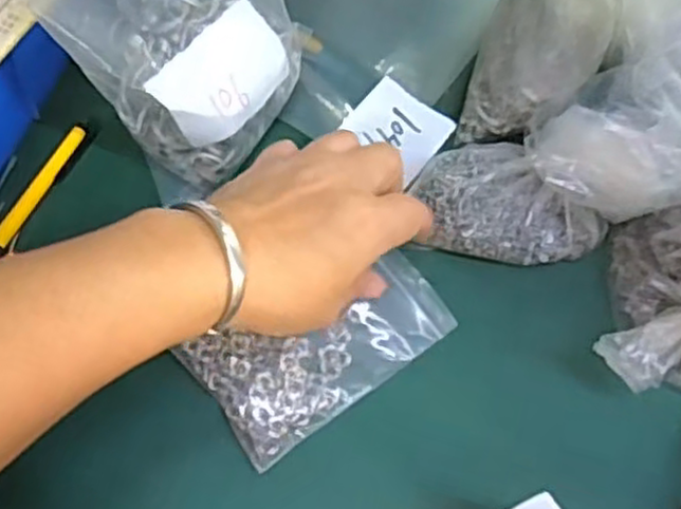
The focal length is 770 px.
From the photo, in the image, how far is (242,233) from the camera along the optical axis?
0.295 meters

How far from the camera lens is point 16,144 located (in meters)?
0.408

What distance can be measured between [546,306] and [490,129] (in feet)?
0.336

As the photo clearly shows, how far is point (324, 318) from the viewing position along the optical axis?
0.326 meters

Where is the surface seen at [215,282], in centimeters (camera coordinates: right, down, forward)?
(-4.6, 1.0, 28.0)

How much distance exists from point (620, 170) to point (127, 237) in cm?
23.6

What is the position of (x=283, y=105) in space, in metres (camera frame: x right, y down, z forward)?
(-0.032, -0.083, 0.427)

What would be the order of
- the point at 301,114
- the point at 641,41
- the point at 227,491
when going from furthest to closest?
the point at 301,114 > the point at 641,41 > the point at 227,491

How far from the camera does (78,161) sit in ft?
1.350

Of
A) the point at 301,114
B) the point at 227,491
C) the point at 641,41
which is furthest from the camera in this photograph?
the point at 301,114

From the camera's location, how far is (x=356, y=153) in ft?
1.167

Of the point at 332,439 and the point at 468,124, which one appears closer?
the point at 332,439

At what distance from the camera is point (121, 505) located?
345 millimetres

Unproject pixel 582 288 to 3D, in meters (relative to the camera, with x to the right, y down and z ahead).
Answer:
(0.121, 0.017, 0.416)

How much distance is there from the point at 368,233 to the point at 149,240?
3.70 inches

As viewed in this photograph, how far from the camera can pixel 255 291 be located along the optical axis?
295 mm

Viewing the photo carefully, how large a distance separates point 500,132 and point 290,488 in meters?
0.222

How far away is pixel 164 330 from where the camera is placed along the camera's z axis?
273mm

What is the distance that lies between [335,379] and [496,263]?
106mm

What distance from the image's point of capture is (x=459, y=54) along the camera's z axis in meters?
0.476

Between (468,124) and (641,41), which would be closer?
(641,41)

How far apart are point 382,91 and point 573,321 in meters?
0.163
